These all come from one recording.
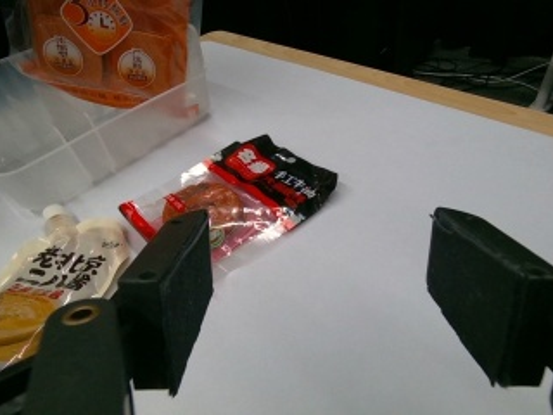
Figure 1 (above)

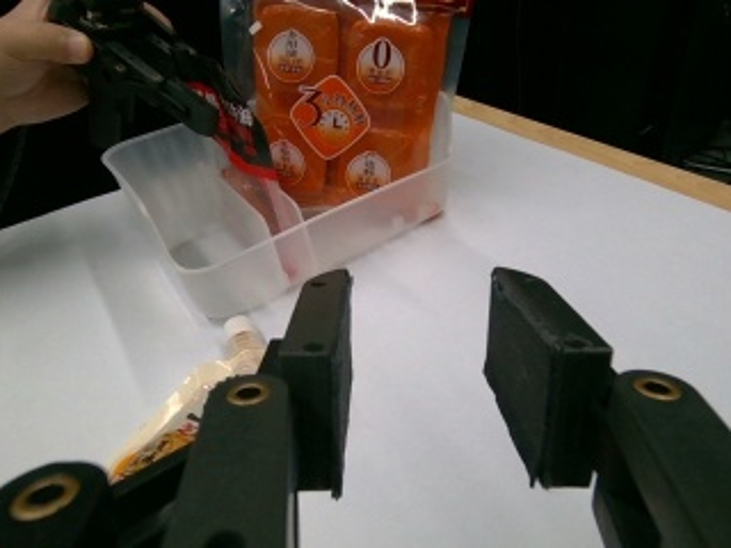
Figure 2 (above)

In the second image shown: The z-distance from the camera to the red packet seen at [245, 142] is 31.3 centimetres.
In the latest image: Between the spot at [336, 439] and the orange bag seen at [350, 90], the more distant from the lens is the orange bag seen at [350, 90].
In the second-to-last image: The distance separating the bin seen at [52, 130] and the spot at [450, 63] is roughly 200.4 centimetres.
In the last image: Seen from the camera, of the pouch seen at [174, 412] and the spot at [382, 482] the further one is the pouch seen at [174, 412].
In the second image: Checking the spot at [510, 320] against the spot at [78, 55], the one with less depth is the spot at [510, 320].
